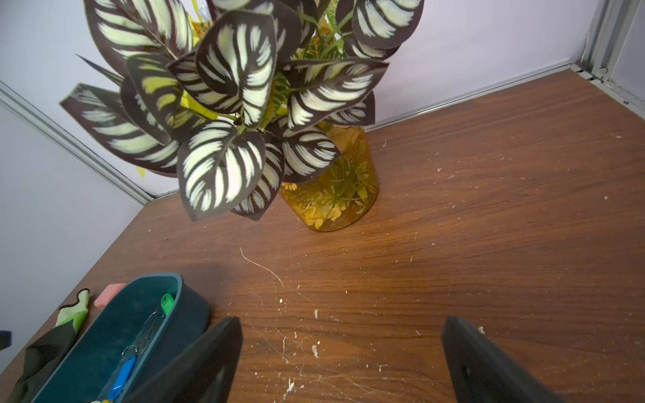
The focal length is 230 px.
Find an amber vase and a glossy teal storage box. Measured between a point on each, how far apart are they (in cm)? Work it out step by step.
Amber vase: at (334, 199), depth ~ 31.0 cm
Glossy teal storage box: at (77, 382), depth ~ 30.0 cm
Gap across the image ~ 41.2 cm
Depth gap = 31.0 - 30.0 = 1.0 cm
Distance = sqrt(gap across the image**2 + depth gap**2) = sqrt(41.2**2 + 1.0**2) = 41.2 cm
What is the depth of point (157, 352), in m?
0.259
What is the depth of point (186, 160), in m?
0.133
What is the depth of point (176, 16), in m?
0.156
